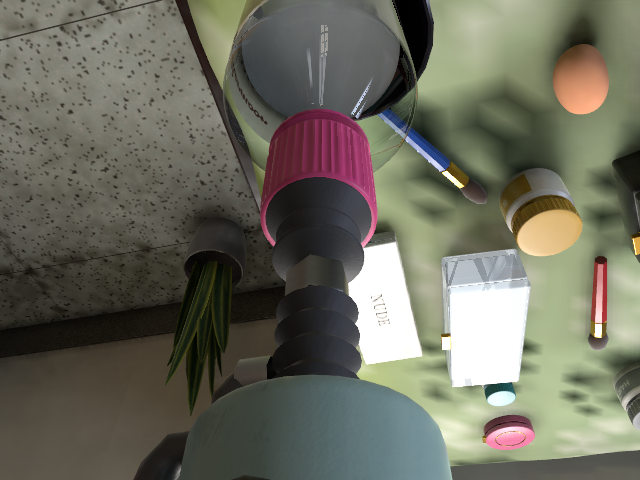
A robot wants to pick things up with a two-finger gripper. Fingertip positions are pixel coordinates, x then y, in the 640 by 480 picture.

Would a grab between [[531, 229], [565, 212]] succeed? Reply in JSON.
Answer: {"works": false, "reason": "too_narrow"}

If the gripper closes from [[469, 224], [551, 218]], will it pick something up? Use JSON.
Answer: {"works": false, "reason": "finger_hits_object"}

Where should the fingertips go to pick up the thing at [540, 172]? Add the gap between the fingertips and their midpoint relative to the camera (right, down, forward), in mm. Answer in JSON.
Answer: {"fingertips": [[495, 229], [583, 191]], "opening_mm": 82, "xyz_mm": [201, -27, 491]}

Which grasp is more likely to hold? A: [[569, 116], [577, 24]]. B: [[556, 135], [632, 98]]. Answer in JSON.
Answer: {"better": "A", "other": "misses"}

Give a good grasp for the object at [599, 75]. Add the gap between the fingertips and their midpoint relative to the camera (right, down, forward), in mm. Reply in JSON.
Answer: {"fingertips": [[535, 83], [612, 61]], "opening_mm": 59, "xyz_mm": [203, -134, 426]}

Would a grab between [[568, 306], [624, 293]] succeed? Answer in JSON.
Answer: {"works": true}

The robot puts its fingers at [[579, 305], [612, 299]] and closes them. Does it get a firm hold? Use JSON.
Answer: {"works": true}

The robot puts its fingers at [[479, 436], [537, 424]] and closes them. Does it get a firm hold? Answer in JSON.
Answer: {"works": true}

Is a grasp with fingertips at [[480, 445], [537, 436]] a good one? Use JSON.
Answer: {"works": false, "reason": "slips"}

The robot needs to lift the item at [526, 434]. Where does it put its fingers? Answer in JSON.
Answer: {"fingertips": [[476, 434], [537, 424]]}

